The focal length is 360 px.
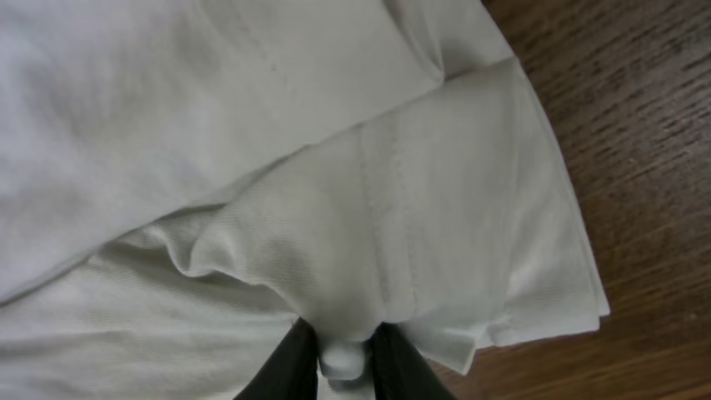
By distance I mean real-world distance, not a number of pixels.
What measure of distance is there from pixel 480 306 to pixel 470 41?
6.1 cm

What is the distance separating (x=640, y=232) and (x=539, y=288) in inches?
1.02

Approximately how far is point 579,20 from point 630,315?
75 millimetres

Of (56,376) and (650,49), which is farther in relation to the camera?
(56,376)

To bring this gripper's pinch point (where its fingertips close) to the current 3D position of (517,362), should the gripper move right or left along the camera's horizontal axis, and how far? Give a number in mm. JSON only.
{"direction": "right", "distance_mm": 48}

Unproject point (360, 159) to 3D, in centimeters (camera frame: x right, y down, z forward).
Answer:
(0.2, -0.9, 7.9)

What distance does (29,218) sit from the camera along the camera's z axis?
9.4 cm

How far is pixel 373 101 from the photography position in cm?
7.3

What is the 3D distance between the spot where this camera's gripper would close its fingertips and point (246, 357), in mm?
38

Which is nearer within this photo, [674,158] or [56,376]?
[674,158]

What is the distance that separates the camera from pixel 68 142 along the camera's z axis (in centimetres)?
8.4

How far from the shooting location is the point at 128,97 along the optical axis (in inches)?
3.09

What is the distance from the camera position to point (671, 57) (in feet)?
0.221

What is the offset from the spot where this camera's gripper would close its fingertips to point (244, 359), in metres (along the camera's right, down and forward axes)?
(-0.033, 0.014, 0.015)

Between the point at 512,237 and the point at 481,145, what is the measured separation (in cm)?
2.3

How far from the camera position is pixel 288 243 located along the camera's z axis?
0.086 metres

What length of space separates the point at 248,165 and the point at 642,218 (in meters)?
0.091

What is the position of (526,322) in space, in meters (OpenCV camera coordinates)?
(0.044, 0.032, 0.091)

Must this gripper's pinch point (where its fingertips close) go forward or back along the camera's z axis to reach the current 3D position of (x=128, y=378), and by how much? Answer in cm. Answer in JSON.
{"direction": "forward", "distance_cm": 2.3}

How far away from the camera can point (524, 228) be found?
80mm

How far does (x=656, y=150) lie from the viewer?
0.075 metres

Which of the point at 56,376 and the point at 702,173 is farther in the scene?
the point at 56,376

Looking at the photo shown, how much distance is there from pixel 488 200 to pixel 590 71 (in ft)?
0.104

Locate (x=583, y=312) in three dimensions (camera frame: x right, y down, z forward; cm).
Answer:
(5.8, 2.8, 8.9)

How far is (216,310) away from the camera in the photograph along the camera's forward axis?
98mm
